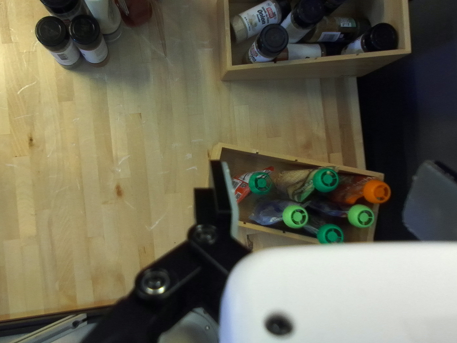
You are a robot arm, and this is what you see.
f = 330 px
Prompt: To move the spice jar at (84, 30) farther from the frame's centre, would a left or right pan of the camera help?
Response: right

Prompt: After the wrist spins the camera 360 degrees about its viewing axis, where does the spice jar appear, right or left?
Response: left

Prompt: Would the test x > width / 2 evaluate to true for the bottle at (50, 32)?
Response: no

